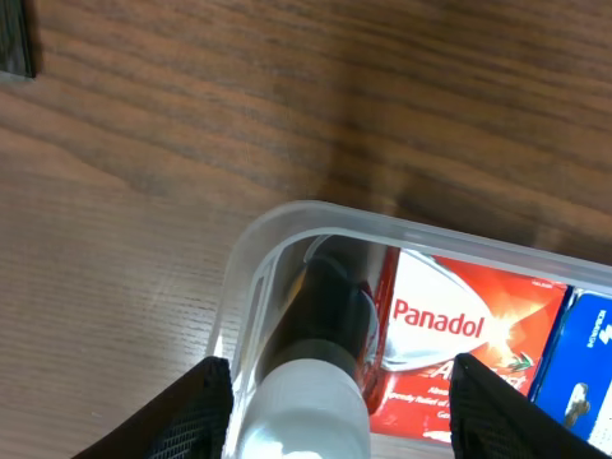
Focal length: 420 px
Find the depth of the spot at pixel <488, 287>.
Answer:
158 mm
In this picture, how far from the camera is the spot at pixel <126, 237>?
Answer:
200 mm
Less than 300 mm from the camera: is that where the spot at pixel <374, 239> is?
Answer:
Yep
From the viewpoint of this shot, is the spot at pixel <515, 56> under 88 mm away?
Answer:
Nope
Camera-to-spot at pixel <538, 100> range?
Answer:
181 mm
